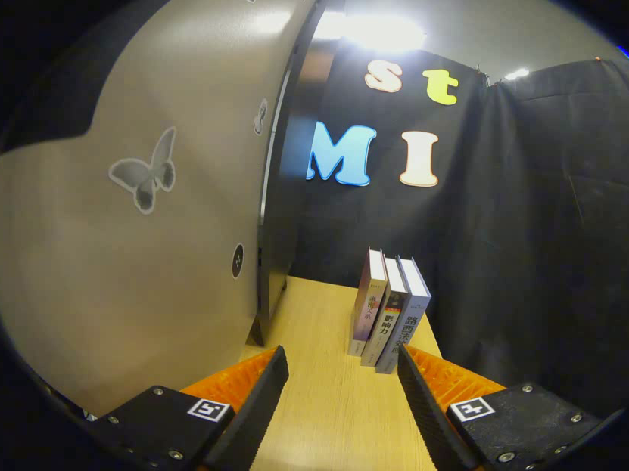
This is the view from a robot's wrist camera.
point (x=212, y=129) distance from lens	15 cm
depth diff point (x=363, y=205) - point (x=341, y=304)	26 cm
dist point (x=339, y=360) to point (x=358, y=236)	56 cm
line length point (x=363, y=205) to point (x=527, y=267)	67 cm
